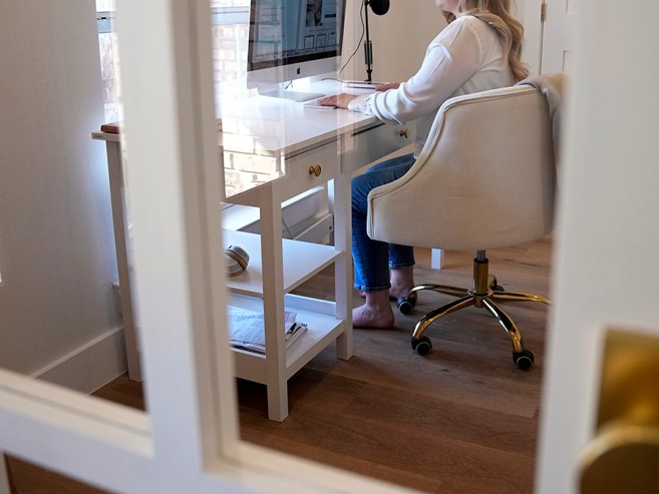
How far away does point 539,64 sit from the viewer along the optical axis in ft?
12.3

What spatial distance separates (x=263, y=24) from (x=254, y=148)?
546 millimetres

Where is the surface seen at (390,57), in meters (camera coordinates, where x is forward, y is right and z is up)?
(3.77, 0.31, 0.94)

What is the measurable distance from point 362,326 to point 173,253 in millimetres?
2297

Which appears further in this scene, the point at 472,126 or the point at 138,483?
the point at 472,126

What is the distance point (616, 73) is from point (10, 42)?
1.84 metres

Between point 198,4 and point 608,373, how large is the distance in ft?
0.87

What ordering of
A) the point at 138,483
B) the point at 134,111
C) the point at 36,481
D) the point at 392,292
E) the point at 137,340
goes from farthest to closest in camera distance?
1. the point at 392,292
2. the point at 137,340
3. the point at 36,481
4. the point at 138,483
5. the point at 134,111

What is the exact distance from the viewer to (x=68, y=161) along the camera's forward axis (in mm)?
2053

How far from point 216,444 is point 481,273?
88.0 inches

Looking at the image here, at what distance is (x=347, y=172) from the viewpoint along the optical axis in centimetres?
237

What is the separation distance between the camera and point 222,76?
2.43 m

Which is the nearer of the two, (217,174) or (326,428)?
(217,174)

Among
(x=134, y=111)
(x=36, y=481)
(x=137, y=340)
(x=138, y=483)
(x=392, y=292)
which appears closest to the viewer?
(x=134, y=111)

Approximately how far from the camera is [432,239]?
228 cm

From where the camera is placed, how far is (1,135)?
186cm

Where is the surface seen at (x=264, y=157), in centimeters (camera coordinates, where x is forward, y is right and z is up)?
(203, -17, 24)

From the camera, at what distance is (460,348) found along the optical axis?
8.24 feet

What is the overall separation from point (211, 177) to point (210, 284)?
0.19 ft

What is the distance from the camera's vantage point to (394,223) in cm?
232

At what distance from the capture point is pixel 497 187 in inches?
85.2

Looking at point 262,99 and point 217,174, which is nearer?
point 217,174

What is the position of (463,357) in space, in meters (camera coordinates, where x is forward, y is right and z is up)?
(2.45, 0.43, -0.35)
